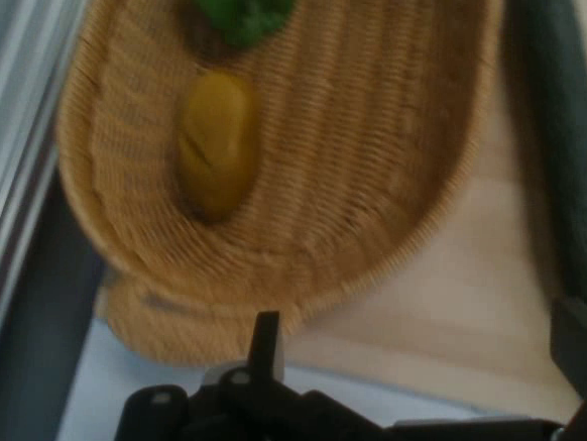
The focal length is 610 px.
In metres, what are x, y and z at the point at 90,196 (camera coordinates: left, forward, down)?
(0.131, 0.399, -0.016)

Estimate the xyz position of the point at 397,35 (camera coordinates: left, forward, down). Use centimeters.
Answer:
(-7.3, 43.0, -13.0)

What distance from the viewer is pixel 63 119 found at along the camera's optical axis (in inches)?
15.79

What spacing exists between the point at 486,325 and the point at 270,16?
0.260 metres

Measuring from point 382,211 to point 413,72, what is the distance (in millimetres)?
101

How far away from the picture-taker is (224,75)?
0.398m

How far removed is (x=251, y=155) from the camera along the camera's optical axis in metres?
0.400

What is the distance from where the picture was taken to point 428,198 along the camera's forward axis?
1.222 feet

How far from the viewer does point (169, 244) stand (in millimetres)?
409

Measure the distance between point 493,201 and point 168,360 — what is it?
0.227 metres

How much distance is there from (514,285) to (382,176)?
0.108 m

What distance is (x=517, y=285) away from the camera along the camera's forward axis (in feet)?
1.246

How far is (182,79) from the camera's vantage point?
1.498 ft

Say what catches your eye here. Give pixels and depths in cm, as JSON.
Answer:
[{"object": "long dark cucumber", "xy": [570, 152], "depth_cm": 36.1}, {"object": "yellow-brown vegetable", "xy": [219, 146], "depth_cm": 38.3}, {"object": "green pepper", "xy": [243, 1], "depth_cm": 41.8}]

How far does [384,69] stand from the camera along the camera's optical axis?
1.402 ft
